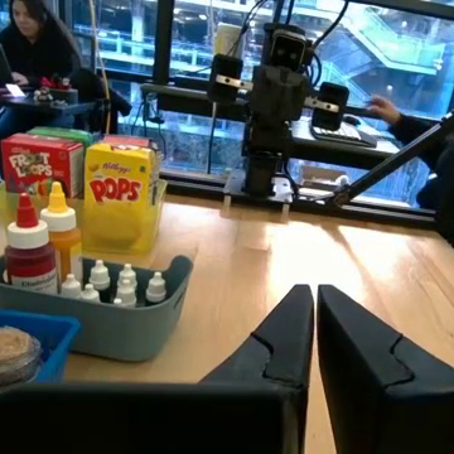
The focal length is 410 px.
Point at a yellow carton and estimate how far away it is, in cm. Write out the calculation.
Pixel: (122, 201)
Endpoints: (119, 253), (124, 146)
Span in the image = sqrt((124 - 119)^2 + (253 - 146)^2) = 107 px
True span: about 13.1 cm
Distance = focal length * true span / span in the image = 410 * 13.1 / 107 = 50.2 cm
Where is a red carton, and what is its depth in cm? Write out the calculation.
Pixel: (44, 159)
Endpoints: (40, 195), (44, 136)
Span in the image = sqrt((44 - 40)^2 + (195 - 136)^2) = 59 px
True span: about 6.8 cm
Distance = focal length * true span / span in the image = 410 * 6.8 / 59 = 47.3 cm
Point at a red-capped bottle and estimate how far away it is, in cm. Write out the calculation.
Pixel: (30, 250)
Endpoints: (23, 193), (33, 290)
Span in the image = sqrt((33 - 23)^2 + (290 - 193)^2) = 98 px
True span: about 7.6 cm
Distance = focal length * true span / span in the image = 410 * 7.6 / 98 = 31.8 cm
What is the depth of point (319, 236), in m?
0.662
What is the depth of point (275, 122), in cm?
67.9
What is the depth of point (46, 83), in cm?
204.7
